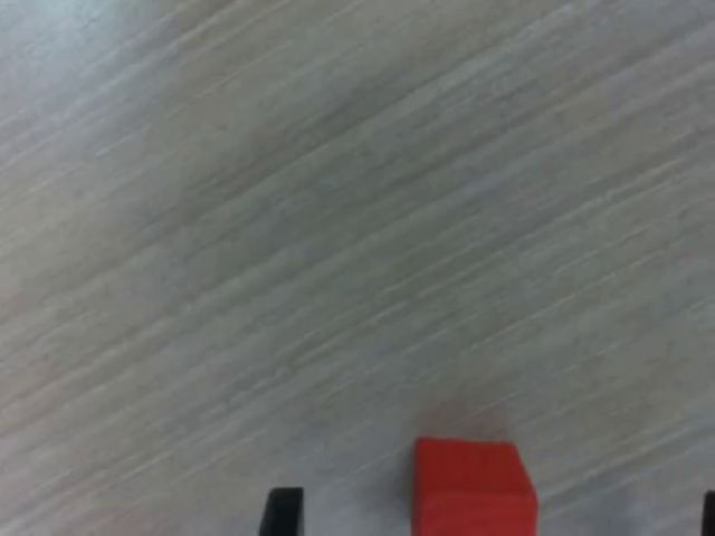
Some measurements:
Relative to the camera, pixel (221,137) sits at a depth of 0.160 meters.
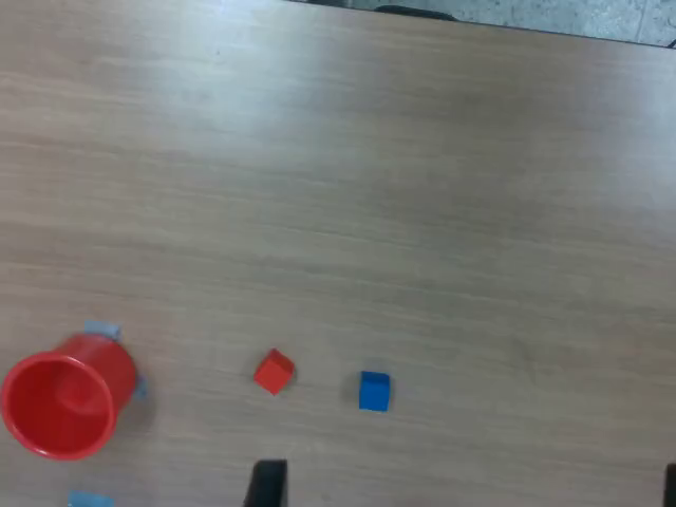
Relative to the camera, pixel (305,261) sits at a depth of 0.565 meters.
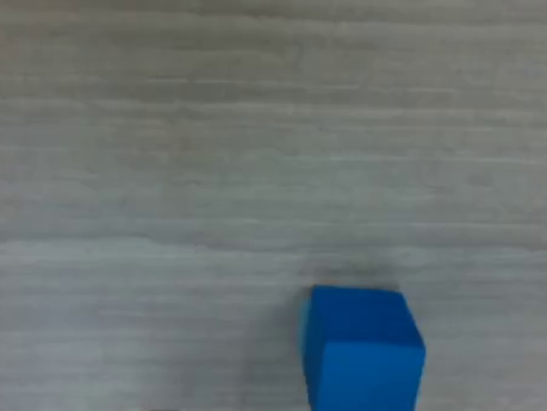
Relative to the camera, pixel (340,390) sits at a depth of 0.184 meters.
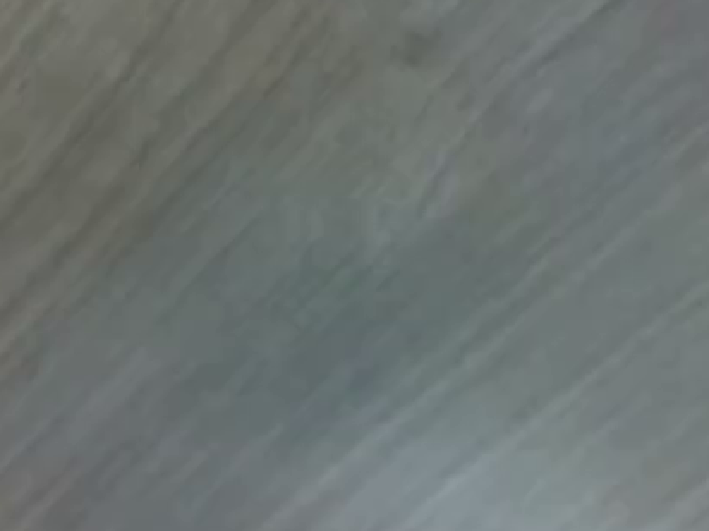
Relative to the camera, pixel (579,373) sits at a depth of 0.216 meters.
